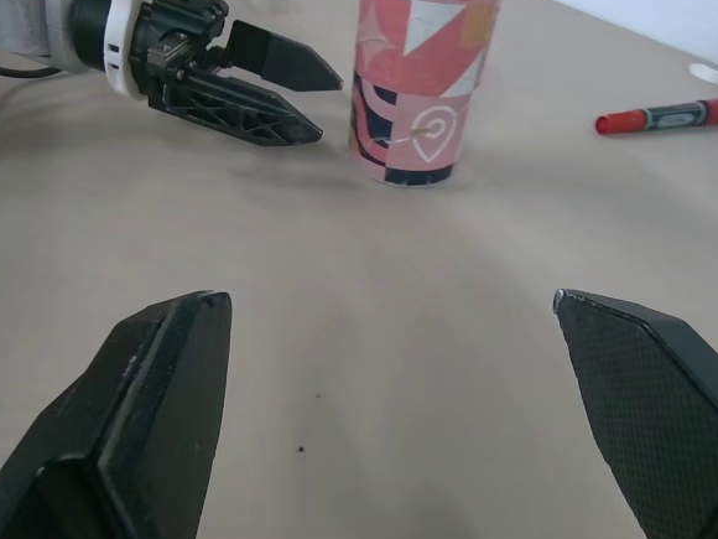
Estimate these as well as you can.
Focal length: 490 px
Please tell me the depth of point (216, 337) as seen from the camera.
A: 89 mm
B: 44 mm
Answer: A
Please tell me the depth of point (349, 345) as seen from the camera.
A: 279 mm
B: 182 mm
C: 78 mm
D: 119 mm
Answer: B
Please tell me the depth of point (367, 74) as seen from the camera.
A: 245 mm
B: 161 mm
C: 106 mm
Answer: A
Please tell me the depth of point (216, 181) as seen from the camera.
A: 258 mm
B: 998 mm
C: 131 mm
D: 508 mm
Answer: A
Please tell me the depth of point (607, 338) as seen from the camera.
A: 183 mm
B: 124 mm
C: 271 mm
D: 84 mm
Answer: D
Please tell me the depth of point (182, 392) as seen from the camera.
A: 69 mm
B: 136 mm
C: 34 mm
D: 17 mm
Answer: A
What's the depth to point (268, 82)?
A: 488 mm
B: 334 mm
C: 1041 mm
D: 712 mm
Answer: B
